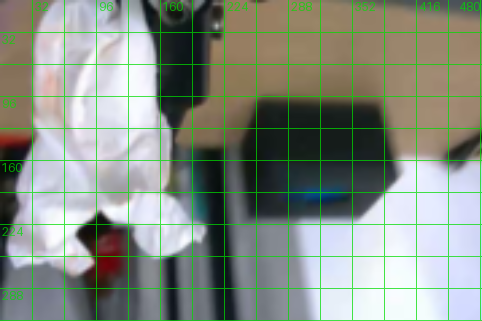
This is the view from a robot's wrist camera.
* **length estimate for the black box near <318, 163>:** 0.223 m.
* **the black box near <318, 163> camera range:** 0.587 m.
